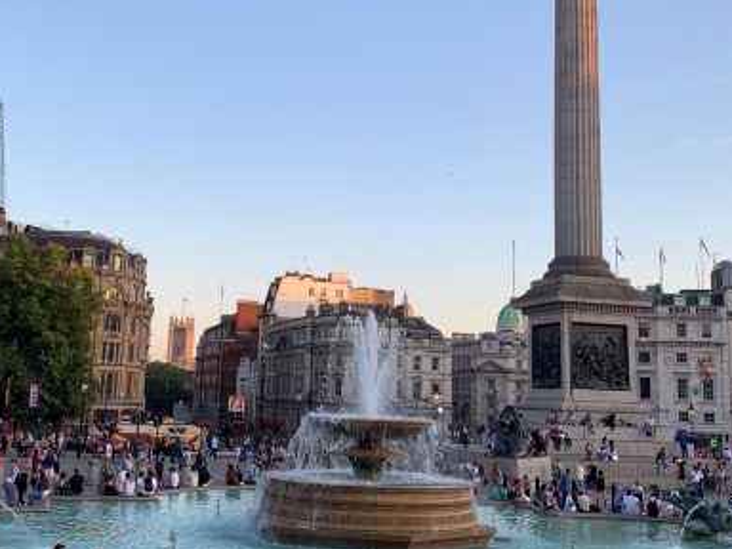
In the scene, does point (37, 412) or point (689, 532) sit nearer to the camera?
point (689, 532)

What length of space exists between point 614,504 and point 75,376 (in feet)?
144

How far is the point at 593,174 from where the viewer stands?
51142 millimetres

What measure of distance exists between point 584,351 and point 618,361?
5.78ft

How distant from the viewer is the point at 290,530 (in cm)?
2055

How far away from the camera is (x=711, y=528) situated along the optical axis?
2530cm

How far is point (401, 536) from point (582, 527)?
886cm

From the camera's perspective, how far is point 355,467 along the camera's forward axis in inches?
962

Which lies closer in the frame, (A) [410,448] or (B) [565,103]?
(A) [410,448]

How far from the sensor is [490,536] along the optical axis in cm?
2191

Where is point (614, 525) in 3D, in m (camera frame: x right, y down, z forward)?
(6.91, 6.96, 27.63)

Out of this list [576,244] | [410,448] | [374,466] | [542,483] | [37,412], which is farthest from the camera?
[37,412]

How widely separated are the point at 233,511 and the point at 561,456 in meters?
18.4

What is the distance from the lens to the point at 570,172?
51210 mm

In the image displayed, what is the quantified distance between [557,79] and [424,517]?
3696 cm

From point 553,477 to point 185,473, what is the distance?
13.5 metres

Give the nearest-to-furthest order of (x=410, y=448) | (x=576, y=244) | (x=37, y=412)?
(x=410, y=448) < (x=576, y=244) < (x=37, y=412)

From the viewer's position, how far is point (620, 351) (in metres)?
47.3

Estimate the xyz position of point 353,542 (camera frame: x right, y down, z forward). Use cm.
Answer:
(-26, 545, 2000)

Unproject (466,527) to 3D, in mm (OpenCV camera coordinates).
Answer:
(2152, 5446, 21312)

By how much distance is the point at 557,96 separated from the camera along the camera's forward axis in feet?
172

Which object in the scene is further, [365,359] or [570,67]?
[570,67]

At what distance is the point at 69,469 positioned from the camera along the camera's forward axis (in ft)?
137
